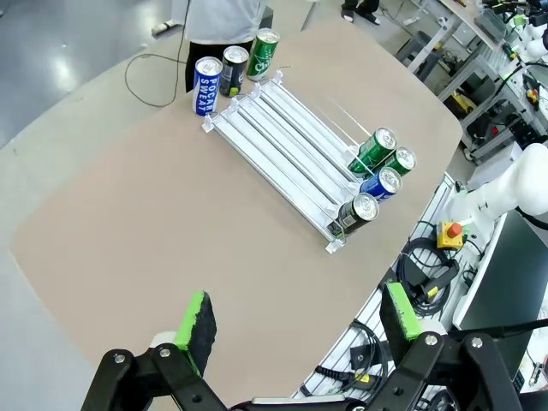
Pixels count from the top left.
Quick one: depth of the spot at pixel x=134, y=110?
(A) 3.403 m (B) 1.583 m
B
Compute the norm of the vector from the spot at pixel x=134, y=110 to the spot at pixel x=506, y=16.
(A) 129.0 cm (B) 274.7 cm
B
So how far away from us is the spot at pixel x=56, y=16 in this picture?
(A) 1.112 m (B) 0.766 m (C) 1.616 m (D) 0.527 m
C
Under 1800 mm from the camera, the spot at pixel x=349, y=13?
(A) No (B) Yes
A
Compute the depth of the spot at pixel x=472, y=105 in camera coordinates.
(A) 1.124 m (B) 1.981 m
B
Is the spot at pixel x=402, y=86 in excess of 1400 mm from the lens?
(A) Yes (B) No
B
